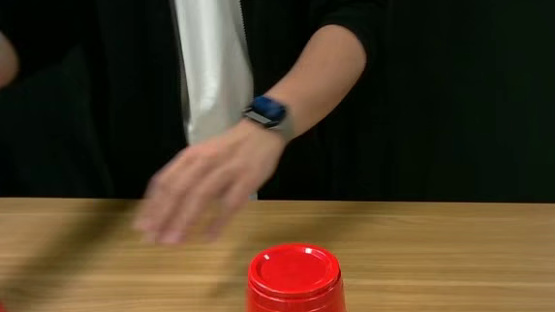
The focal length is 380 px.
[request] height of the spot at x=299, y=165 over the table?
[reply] Its height is 4.3 cm.
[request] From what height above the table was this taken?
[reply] The camera is at 25.5 cm.
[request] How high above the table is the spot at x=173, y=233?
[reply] Its height is 8.7 cm.
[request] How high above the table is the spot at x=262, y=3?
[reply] It's 30.4 cm up.
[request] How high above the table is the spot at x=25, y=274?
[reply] It's 0.0 cm up.
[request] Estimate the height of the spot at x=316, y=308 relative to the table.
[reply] Its height is 10.1 cm.
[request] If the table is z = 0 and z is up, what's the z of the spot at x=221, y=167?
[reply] It's 13.8 cm up.
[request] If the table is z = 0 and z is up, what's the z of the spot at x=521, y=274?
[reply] It's 0.0 cm up.
